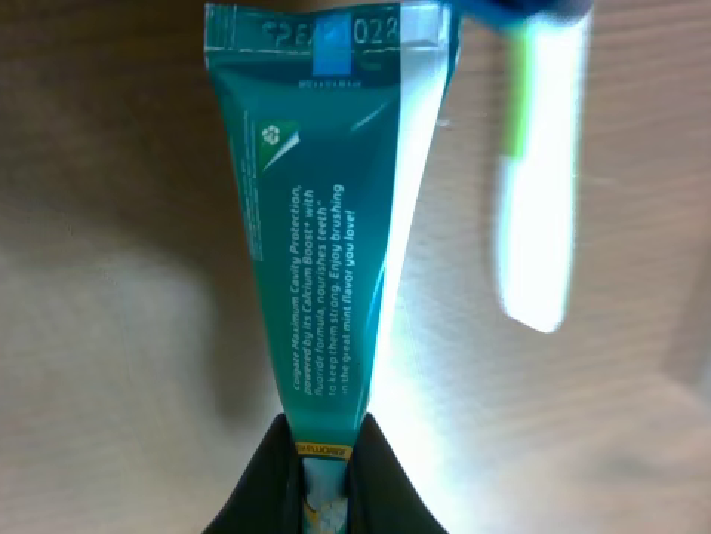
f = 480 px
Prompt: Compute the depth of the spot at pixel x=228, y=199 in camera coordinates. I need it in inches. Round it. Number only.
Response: 4

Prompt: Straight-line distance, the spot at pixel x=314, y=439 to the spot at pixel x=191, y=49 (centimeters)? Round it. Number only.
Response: 7

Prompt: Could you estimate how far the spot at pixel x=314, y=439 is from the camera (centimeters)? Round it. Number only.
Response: 7

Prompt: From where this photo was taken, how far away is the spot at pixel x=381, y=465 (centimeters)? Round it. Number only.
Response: 7

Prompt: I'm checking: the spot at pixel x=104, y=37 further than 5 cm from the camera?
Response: Yep.

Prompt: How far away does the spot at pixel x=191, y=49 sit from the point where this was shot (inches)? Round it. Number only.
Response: 3

